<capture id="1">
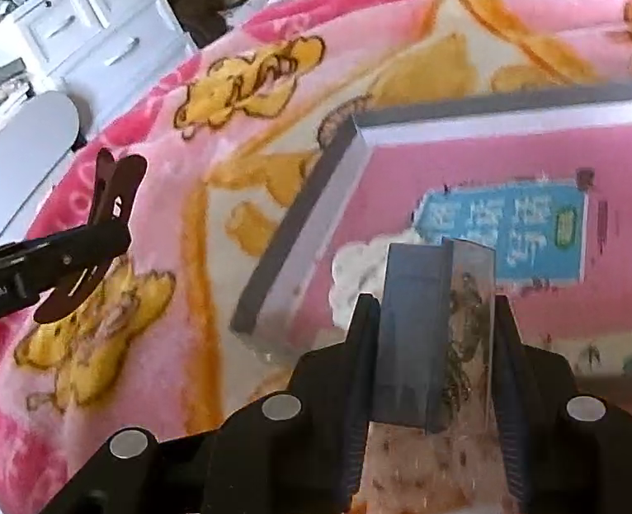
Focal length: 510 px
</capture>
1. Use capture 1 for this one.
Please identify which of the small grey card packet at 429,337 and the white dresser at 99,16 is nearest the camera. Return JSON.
{"result": "small grey card packet"}
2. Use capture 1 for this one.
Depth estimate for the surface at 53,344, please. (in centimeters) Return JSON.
{"result_cm": 47.8}
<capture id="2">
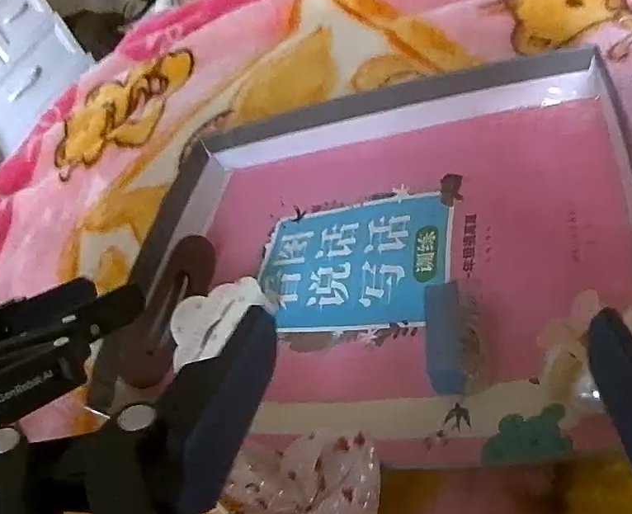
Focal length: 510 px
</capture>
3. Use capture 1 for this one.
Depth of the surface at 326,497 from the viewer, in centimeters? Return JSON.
{"result_cm": 7.1}
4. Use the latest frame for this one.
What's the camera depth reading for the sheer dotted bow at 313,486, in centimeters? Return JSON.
{"result_cm": 17.1}
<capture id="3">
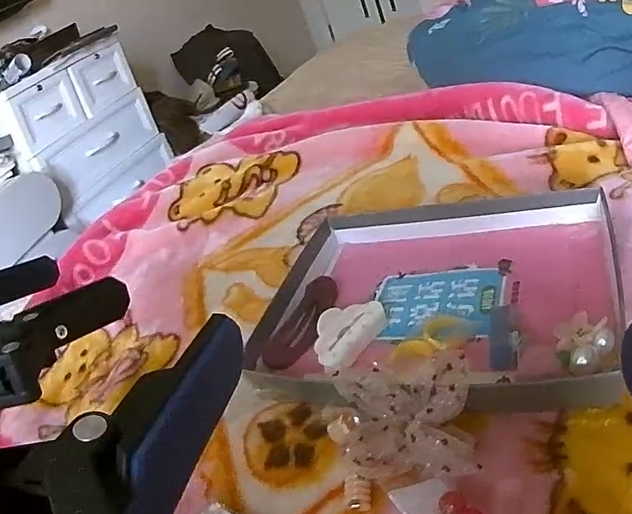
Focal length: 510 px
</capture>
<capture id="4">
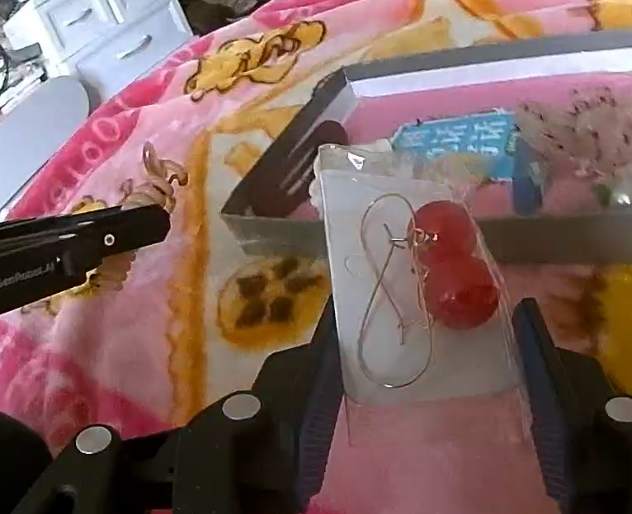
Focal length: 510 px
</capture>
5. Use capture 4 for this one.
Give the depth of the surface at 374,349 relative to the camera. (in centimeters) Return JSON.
{"result_cm": 11.9}
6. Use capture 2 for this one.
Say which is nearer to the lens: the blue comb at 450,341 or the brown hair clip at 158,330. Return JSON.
{"result": "blue comb"}
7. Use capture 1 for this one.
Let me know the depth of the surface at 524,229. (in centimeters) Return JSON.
{"result_cm": 30.5}
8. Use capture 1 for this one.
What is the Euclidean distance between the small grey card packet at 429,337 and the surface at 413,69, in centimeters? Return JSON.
{"result_cm": 46.0}
